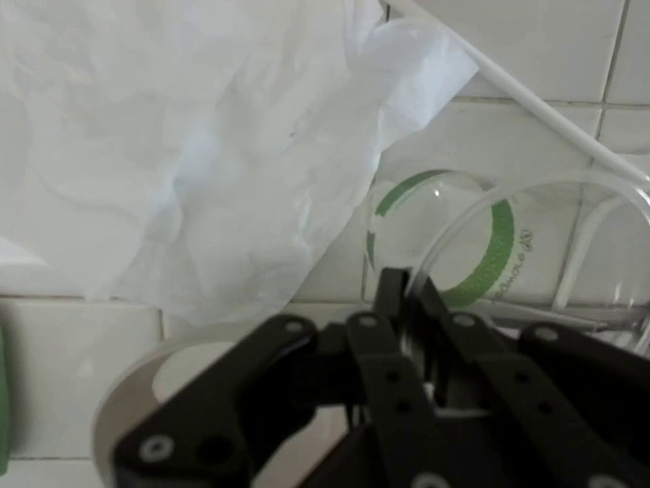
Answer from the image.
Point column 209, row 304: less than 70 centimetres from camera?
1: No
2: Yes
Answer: 2
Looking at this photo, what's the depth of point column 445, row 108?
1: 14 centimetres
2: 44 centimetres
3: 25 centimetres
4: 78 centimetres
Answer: 3
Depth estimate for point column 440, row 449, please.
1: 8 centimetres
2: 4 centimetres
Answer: 1
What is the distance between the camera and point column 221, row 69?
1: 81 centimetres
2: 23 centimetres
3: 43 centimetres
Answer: 2
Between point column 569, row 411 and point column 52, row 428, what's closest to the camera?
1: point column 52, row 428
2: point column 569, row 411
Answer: 2
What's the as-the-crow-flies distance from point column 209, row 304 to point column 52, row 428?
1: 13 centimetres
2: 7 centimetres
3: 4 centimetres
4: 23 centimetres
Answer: 1
